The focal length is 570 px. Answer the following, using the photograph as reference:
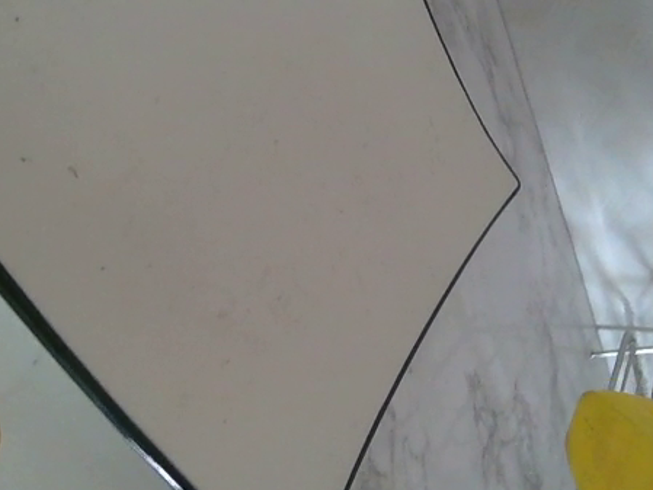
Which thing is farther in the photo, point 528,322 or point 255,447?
point 528,322

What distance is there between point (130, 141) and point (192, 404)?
0.260 ft

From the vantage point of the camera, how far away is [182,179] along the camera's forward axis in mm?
170

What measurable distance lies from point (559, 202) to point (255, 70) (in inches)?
10.96

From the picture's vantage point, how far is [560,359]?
38.4 cm

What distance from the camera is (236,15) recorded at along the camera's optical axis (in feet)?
0.63

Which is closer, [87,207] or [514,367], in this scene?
[87,207]

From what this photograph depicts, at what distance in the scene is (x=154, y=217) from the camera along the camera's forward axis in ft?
0.53

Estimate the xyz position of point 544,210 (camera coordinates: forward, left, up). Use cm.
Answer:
(38.3, -14.1, 2.3)

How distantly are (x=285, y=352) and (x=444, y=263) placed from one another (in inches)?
4.48

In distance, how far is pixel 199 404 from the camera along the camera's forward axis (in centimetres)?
16.9

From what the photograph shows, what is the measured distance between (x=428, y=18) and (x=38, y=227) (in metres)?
0.22

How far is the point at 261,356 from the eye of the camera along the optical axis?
0.621 feet

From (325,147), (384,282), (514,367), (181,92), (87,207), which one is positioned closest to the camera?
(87,207)

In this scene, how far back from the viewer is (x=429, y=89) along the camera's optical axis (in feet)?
0.93

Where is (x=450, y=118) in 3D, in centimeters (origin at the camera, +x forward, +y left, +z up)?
(29.7, -6.3, 6.5)

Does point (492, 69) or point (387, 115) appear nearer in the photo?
point (387, 115)

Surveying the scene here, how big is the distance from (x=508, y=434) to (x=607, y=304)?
0.16 metres

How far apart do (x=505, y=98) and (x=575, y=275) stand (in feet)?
0.47

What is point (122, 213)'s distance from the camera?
0.506ft

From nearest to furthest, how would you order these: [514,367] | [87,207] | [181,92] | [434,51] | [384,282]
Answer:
[87,207], [181,92], [384,282], [434,51], [514,367]

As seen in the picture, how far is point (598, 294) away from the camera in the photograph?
16.75 inches

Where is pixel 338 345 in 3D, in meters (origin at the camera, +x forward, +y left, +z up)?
(0.219, -0.004, -0.038)
